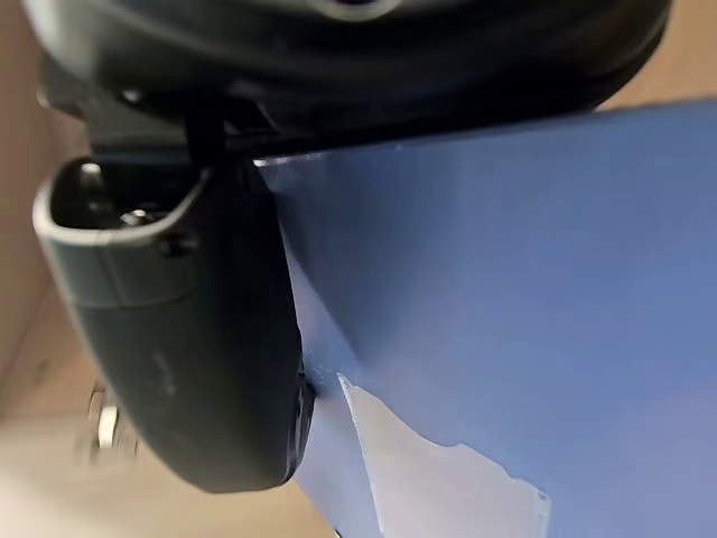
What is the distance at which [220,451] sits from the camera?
66mm

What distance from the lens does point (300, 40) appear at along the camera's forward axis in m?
0.042

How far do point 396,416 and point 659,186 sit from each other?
73 mm

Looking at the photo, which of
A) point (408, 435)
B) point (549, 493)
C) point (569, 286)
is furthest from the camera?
point (408, 435)

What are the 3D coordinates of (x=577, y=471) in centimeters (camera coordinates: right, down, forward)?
(3.7, 3.5, 5.8)

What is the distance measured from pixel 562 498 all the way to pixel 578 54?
7.5 cm

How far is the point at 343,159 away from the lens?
0.198ft

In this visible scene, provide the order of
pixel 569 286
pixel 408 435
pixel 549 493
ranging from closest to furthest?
pixel 569 286 < pixel 549 493 < pixel 408 435

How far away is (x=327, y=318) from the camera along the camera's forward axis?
0.085 metres

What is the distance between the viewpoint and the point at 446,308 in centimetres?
6.0

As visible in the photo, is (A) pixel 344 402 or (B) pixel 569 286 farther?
(A) pixel 344 402

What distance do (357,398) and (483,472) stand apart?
3.6 cm

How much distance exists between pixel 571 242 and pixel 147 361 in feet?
0.211

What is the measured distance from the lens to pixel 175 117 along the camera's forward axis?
0.050 m

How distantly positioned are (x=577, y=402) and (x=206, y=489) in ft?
0.250

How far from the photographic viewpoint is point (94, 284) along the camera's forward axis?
0.160ft

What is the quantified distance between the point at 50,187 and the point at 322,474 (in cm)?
14.4

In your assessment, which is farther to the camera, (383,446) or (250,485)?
(383,446)

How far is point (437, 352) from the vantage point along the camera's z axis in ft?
0.216

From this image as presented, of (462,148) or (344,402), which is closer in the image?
(462,148)

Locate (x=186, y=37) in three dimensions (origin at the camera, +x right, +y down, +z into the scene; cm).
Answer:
(-2.3, -3.0, 4.3)

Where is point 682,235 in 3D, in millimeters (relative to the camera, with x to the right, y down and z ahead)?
(35, -4, 36)

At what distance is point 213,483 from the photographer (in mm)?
72
